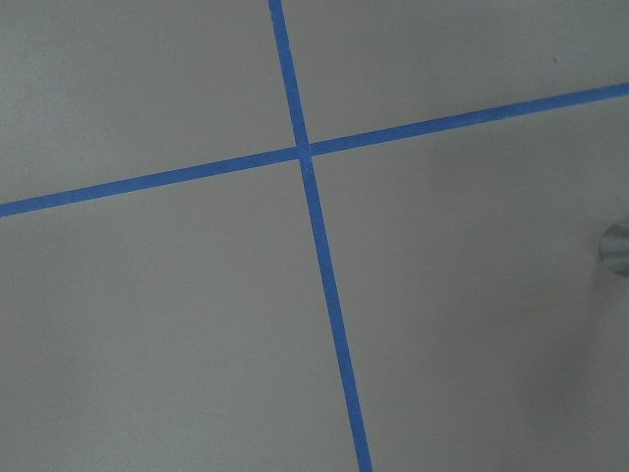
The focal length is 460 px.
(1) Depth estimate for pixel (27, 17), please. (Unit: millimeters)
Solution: 361
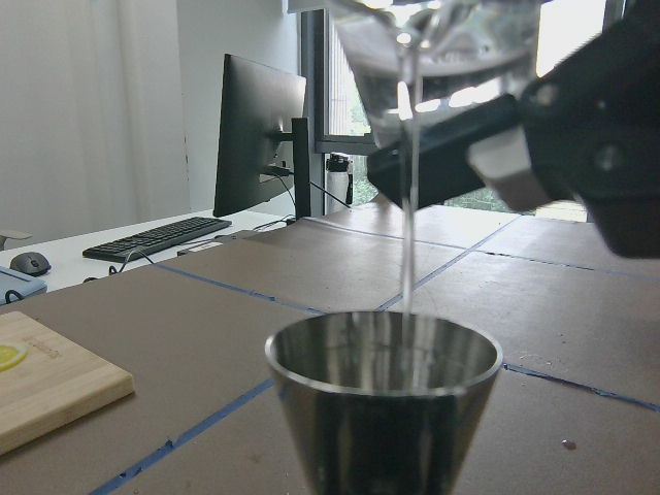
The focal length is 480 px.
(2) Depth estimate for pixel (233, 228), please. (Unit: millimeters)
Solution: 1476
